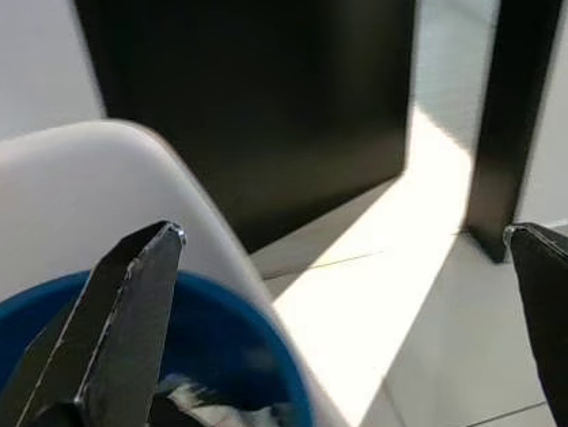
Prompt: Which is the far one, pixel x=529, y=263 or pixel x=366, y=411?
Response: Pixel x=366, y=411

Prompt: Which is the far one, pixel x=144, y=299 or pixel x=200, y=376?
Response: Pixel x=200, y=376

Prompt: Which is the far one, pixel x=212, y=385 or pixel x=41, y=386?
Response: Pixel x=212, y=385

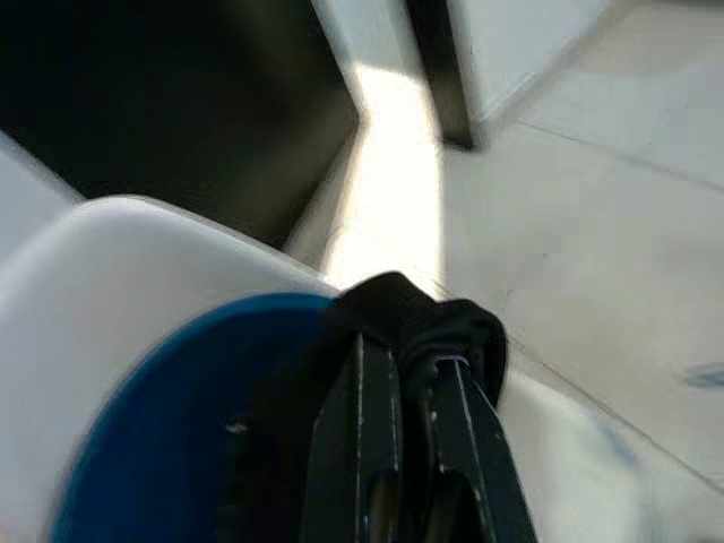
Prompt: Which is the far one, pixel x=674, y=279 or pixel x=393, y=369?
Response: Pixel x=674, y=279

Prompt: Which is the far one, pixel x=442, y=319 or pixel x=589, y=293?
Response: Pixel x=589, y=293

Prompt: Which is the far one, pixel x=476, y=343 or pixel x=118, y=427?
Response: Pixel x=118, y=427

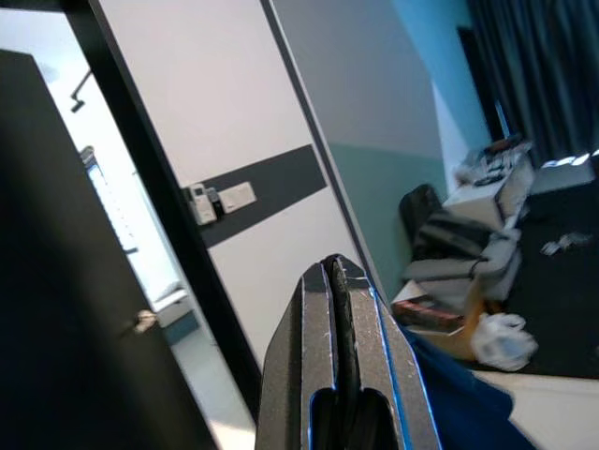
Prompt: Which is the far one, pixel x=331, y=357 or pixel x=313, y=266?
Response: Pixel x=313, y=266

